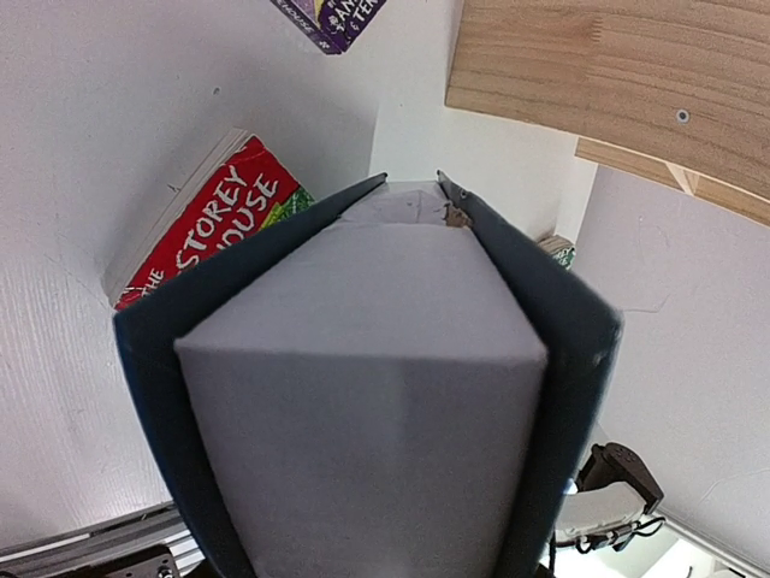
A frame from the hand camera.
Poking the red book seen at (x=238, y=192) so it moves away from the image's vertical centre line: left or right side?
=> Right
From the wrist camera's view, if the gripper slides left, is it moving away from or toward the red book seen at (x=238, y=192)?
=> Toward
